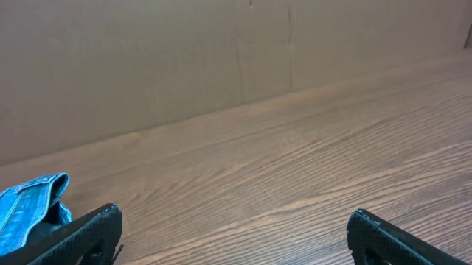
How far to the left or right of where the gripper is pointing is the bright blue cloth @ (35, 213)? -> Left 0.222 meters
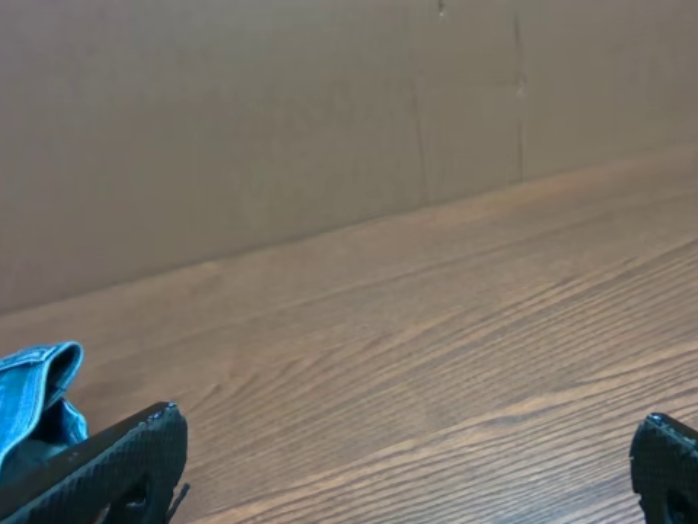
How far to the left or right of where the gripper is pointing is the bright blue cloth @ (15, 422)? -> Left 0.221 meters
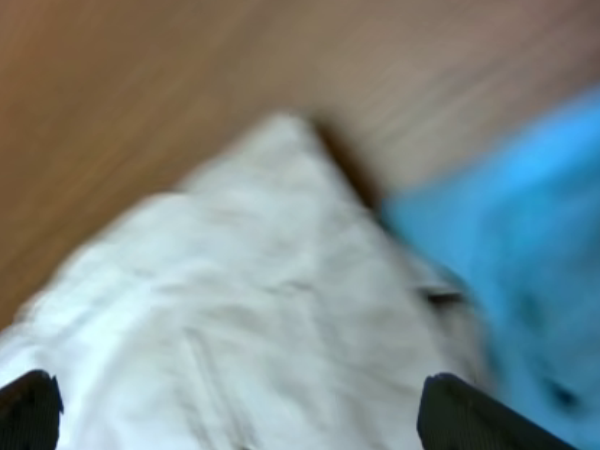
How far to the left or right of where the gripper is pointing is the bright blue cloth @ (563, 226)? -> Right 0.115 meters
